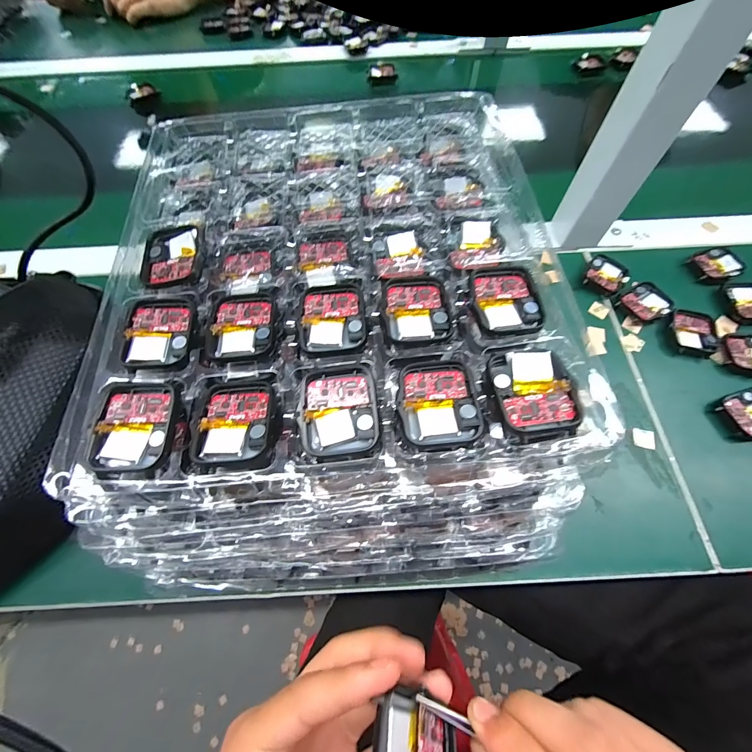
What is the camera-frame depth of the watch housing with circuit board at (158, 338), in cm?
18.9
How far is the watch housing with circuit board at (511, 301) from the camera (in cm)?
18.9
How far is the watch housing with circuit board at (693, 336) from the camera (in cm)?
31.3
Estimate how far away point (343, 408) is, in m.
0.160
